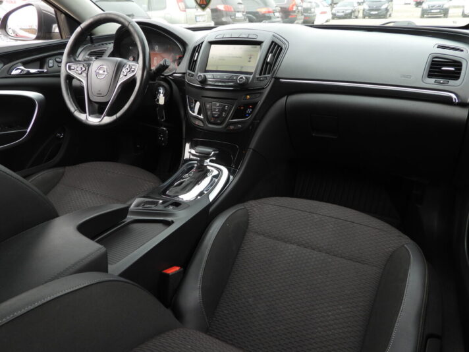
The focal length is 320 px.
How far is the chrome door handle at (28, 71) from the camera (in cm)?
120.9
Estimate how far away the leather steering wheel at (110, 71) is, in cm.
111.1
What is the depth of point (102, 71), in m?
1.06
